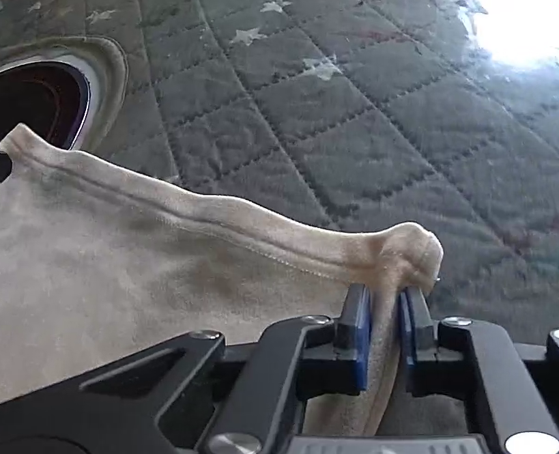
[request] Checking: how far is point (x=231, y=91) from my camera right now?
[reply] 11.4 in
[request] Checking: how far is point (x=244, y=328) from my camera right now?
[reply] 6.6 in
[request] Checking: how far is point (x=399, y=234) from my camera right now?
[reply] 6.5 in
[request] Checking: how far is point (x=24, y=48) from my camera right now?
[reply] 16.7 in
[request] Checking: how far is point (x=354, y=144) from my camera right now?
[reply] 9.4 in
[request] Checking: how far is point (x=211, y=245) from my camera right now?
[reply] 7.7 in
